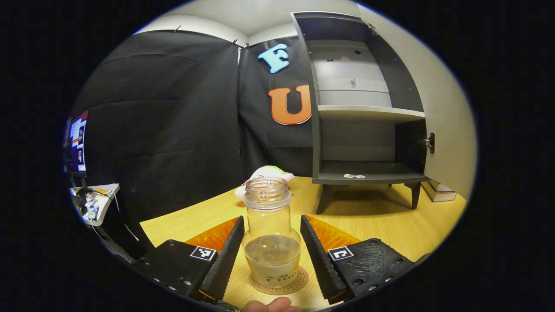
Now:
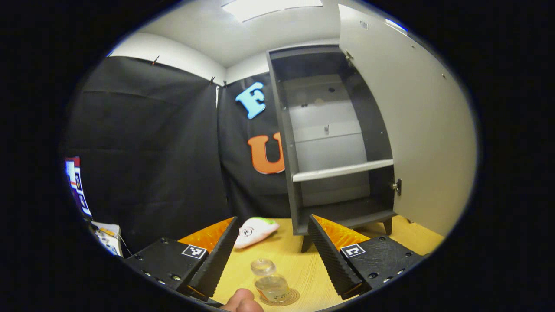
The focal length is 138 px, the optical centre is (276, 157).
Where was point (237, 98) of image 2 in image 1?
[260, 56]
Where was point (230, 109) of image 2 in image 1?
[252, 66]
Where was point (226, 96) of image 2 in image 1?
[248, 55]
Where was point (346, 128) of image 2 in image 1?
[373, 86]
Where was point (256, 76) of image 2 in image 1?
[280, 38]
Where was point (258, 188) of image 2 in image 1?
[274, 142]
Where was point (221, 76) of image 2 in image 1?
[243, 40]
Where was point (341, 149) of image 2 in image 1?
[367, 104]
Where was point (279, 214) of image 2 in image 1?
[295, 169]
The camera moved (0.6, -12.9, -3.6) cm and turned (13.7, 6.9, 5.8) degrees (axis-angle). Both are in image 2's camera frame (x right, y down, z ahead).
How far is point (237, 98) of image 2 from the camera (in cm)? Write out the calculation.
Same point in image 1: (260, 56)
Lens distortion: too large to triangulate
Estimated depth ≈ 101.5 cm
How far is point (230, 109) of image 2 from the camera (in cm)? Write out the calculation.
Same point in image 1: (252, 66)
Lens distortion: too large to triangulate
Estimated depth ≈ 101.3 cm
